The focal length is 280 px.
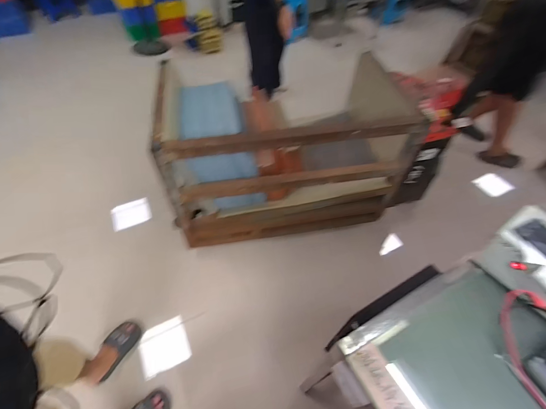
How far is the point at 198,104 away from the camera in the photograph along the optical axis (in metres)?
1.18

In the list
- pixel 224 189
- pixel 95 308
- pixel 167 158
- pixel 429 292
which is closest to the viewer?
pixel 429 292

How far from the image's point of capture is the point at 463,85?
4.398ft

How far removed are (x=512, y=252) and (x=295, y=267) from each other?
1157 millimetres

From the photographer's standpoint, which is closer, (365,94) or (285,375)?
(285,375)

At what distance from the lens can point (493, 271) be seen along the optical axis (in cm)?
69.0

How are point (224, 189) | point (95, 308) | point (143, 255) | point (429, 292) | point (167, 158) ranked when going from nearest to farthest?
1. point (429, 292)
2. point (167, 158)
3. point (224, 189)
4. point (95, 308)
5. point (143, 255)

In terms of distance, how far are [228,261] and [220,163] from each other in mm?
681

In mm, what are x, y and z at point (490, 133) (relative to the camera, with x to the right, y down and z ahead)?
(1634, -534, 2124)

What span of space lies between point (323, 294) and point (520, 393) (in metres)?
1.09

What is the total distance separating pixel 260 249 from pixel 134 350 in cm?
80.0

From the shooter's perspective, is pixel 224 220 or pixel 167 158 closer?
pixel 167 158

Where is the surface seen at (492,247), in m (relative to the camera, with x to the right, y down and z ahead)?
(0.522, 0.103, 0.672)

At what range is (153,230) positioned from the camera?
1.46 meters

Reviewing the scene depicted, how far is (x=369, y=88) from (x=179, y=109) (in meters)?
0.99

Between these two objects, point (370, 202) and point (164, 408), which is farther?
point (370, 202)

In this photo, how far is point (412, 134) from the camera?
1242 millimetres

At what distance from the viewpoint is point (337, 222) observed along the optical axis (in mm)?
1706

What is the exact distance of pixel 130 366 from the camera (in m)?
1.18

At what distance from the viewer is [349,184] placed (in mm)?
1553

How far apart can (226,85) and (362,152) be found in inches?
32.83

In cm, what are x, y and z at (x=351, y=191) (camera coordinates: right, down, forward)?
(43.5, -7.4, 157.0)

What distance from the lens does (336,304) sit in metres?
1.57
